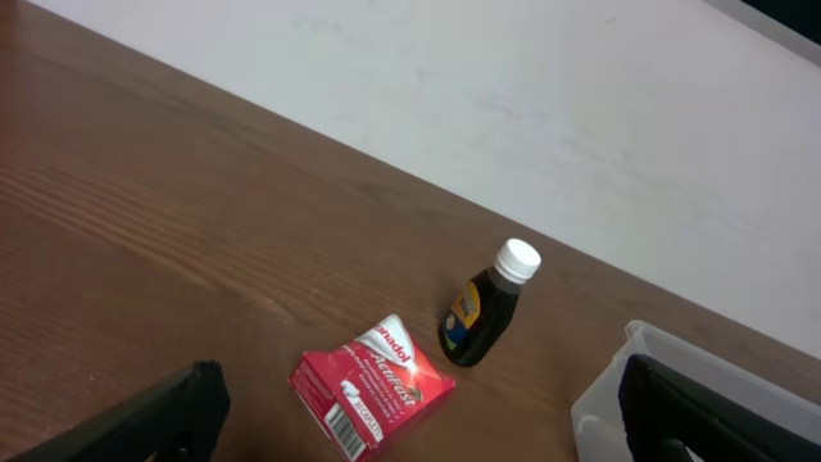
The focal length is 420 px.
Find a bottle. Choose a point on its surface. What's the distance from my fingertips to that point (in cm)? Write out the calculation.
Where the fingertips would meet: at (409, 379), depth: about 9.5 cm
Bottle: at (480, 313), depth: about 32.2 cm
Forward = object depth - fingertip depth = 32.2 - 9.5 = 22.7 cm
Right of the fingertips: about 5.2 cm
Down from the fingertips: about 2.9 cm
Distance = sqrt(forward^2 + right^2 + down^2) = sqrt(22.7^2 + 5.2^2 + 2.9^2) = 23.5 cm
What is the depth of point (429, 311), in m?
0.390
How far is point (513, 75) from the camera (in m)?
0.536
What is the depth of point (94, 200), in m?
0.327
